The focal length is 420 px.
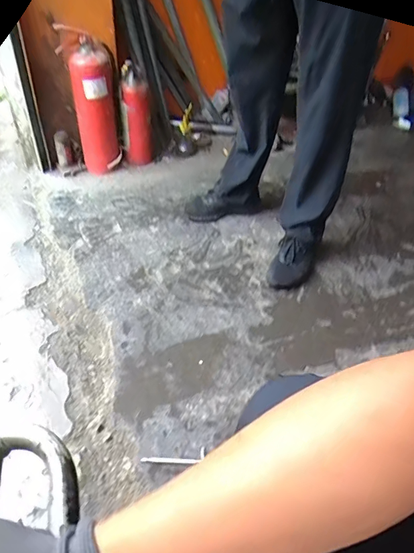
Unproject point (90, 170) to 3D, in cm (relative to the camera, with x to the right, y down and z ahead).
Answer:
(-43.4, -39.6, 157.1)

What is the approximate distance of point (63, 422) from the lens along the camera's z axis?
3.024 feet

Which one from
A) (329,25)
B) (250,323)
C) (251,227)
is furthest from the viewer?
(251,227)

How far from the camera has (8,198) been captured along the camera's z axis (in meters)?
1.50

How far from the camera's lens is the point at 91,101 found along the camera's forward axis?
139.3cm

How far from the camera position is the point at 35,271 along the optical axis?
1.24 m

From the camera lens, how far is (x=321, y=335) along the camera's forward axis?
1.07 metres

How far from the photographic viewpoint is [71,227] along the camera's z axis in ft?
4.46

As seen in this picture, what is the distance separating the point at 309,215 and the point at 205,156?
0.73 m

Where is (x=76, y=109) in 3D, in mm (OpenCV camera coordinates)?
(-463, -594, 1496)

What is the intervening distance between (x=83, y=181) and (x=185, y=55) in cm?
71.8

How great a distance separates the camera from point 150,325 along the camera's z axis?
3.537 feet

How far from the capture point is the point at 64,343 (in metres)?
1.05

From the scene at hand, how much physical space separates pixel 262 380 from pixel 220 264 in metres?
0.41

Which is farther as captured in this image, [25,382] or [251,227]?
[251,227]

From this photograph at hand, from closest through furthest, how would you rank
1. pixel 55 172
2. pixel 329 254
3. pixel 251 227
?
1. pixel 329 254
2. pixel 251 227
3. pixel 55 172

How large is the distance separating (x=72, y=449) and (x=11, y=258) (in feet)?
2.16

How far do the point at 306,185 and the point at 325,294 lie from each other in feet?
1.01

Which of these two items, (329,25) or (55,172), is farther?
(55,172)

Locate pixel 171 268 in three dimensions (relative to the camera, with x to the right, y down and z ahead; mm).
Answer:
(-104, -25, 1244)

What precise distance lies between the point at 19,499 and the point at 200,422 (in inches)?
14.80

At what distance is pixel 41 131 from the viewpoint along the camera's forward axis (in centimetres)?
150.5

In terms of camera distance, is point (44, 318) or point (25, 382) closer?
point (25, 382)
